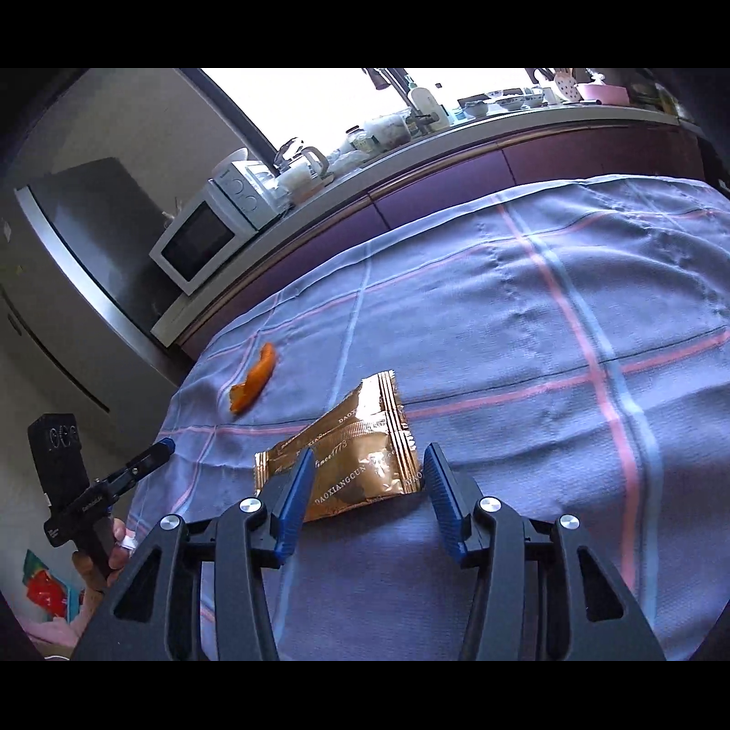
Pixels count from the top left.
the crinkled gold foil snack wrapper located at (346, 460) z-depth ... 12.5 cm
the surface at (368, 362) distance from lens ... 19.3 cm
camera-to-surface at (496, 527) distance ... 6.4 cm
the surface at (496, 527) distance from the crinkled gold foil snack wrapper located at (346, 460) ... 7.6 cm
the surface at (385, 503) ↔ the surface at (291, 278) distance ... 62.2 cm
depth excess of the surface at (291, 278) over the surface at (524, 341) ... 49.2 cm
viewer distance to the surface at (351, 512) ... 12.8 cm
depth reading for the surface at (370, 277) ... 27.6 cm
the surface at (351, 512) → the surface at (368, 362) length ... 10.2 cm
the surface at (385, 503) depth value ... 12.2 cm
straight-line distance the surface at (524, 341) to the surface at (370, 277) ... 18.7 cm
